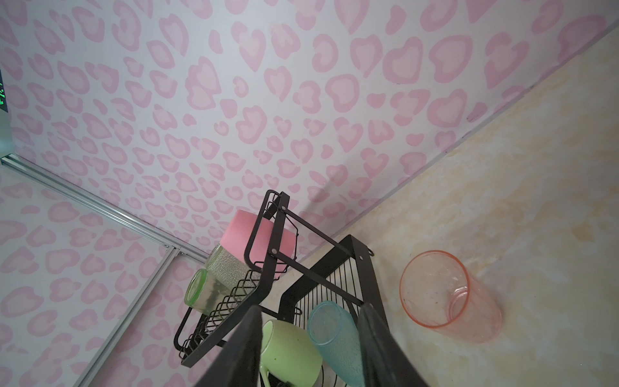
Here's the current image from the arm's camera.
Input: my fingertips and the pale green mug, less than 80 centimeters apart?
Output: Yep.
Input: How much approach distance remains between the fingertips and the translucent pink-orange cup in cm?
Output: 14.4 centimeters.
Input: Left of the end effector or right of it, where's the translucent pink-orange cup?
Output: Right.
